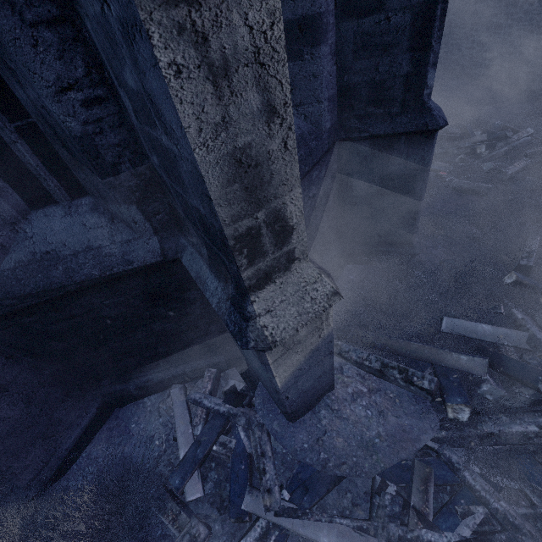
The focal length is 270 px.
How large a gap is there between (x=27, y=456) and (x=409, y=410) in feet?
14.6

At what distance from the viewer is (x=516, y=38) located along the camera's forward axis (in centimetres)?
892

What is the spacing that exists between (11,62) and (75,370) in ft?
10.4

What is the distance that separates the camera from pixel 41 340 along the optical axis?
2.86 m

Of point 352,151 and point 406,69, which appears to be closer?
point 406,69

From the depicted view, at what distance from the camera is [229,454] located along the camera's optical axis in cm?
322

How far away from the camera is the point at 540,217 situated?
4.81 m

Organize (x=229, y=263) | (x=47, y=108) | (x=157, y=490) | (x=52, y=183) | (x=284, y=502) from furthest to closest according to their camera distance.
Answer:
(x=157, y=490), (x=284, y=502), (x=52, y=183), (x=47, y=108), (x=229, y=263)

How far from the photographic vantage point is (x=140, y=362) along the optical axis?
3678 millimetres

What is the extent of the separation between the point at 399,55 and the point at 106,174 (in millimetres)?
3377

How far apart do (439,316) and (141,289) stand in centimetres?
375

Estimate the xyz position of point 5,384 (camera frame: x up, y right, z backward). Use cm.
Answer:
(-121, -283, -289)

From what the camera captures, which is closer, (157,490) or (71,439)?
(157,490)

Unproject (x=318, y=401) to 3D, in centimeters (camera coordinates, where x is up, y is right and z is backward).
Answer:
(-149, 54, -308)

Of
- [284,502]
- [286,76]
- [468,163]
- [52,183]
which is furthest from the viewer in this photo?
[468,163]

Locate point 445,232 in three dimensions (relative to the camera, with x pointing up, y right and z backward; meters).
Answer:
(0.73, 3.33, -5.16)

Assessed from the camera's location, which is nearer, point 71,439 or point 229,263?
point 229,263

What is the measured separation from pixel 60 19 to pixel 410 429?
4259mm

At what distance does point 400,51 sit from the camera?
121 inches

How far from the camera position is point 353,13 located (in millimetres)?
2941

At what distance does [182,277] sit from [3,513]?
348 cm

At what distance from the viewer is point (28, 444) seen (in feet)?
10.4

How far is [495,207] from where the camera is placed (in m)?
5.19
